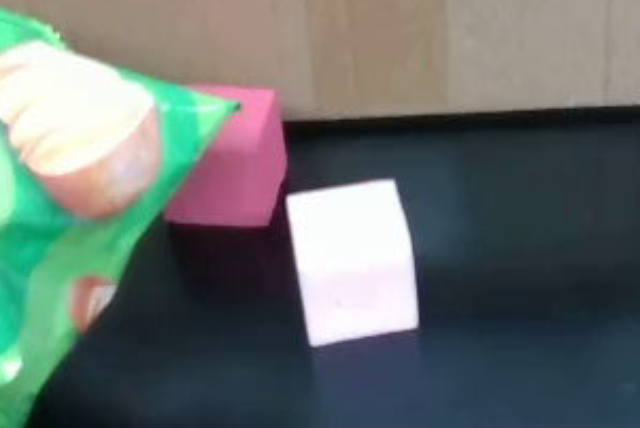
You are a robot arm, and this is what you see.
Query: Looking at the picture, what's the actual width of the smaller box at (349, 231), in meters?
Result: 0.035
